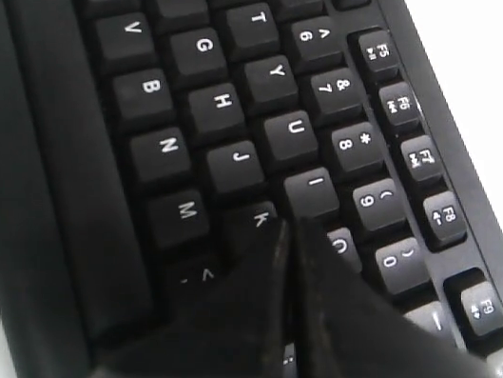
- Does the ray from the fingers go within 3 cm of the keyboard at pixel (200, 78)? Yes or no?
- no
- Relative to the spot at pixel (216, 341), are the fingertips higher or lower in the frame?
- higher
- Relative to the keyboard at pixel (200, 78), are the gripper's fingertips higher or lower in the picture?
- lower
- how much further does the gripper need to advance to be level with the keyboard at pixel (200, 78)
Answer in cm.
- about 4.0 cm
